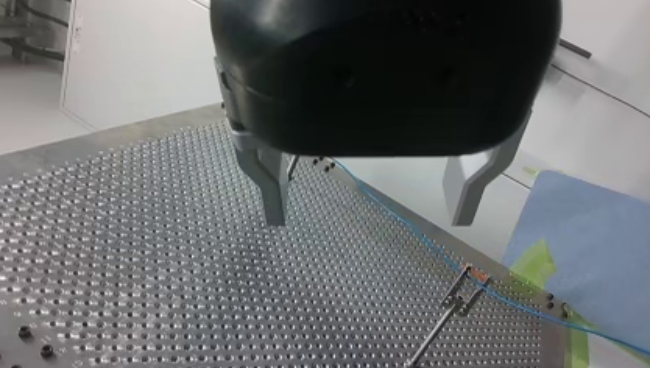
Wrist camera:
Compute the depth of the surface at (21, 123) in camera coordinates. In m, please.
1.79 m
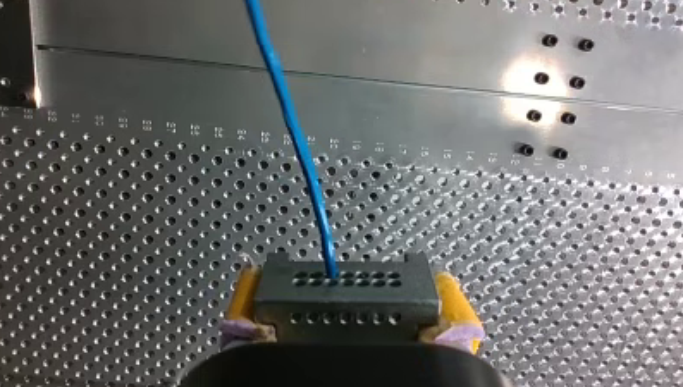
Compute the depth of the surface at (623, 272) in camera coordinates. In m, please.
0.49 m
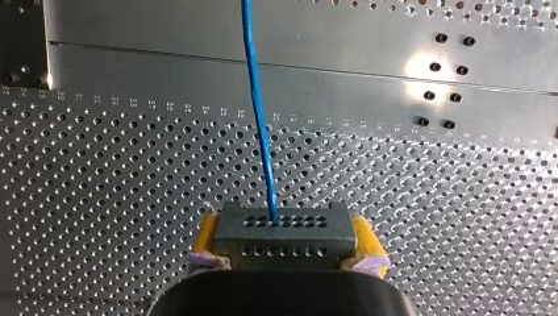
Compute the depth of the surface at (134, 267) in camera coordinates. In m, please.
0.51 m
